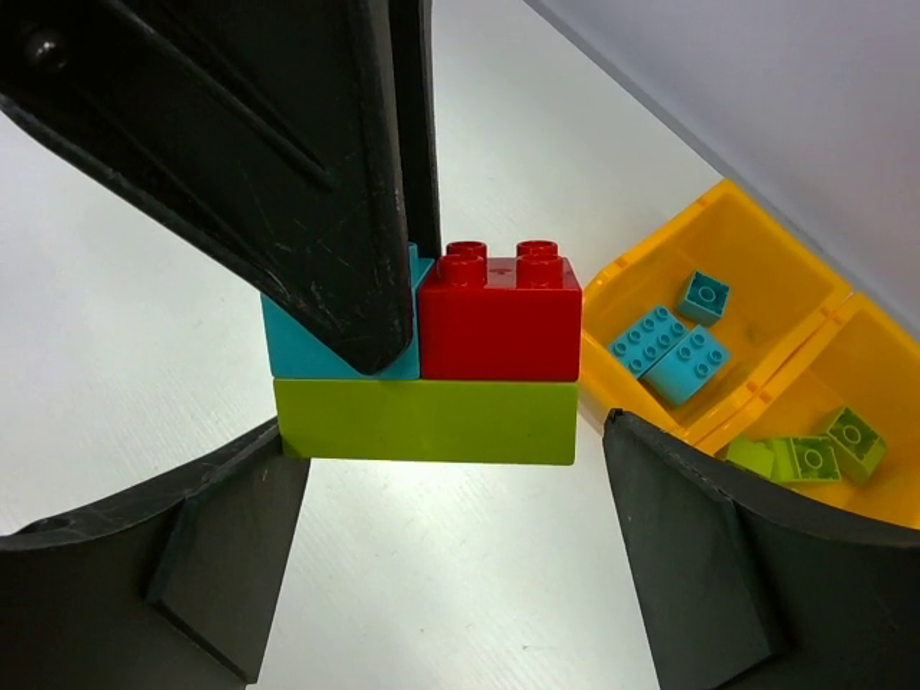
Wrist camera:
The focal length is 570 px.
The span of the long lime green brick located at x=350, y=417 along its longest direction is 6.2 centimeters.
